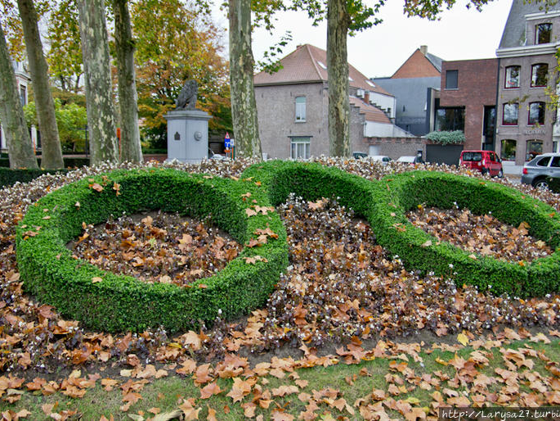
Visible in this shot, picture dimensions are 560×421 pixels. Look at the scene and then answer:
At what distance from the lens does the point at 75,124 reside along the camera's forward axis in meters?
34.7

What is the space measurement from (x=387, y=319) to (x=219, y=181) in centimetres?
347

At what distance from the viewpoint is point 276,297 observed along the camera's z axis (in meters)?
5.14

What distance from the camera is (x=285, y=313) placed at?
16.2ft

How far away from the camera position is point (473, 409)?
3.55 m

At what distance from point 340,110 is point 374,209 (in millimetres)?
5954

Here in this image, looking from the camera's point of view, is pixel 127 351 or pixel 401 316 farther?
pixel 401 316

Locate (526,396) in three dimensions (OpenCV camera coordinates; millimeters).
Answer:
(2095, 1583, 3710)

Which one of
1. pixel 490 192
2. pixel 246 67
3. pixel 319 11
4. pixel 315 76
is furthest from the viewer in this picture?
pixel 315 76

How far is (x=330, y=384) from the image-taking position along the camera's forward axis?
386 cm

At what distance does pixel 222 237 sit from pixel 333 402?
11.3 ft

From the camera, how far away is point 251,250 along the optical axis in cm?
541

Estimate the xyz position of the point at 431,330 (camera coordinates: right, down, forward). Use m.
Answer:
(1.74, 1.38, 5.03)

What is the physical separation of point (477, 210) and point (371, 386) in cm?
561

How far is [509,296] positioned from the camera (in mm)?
5832

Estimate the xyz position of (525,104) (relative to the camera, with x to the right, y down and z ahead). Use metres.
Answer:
(18.37, -7.93, 32.63)

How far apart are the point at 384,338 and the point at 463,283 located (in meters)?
1.85

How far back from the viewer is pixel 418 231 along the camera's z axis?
6.62 meters

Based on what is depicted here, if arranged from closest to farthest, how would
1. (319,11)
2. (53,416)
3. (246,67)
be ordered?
(53,416) < (246,67) < (319,11)

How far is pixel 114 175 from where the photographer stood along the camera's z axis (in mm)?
6934

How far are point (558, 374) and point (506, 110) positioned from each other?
34.4 m

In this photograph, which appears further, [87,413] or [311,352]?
[311,352]
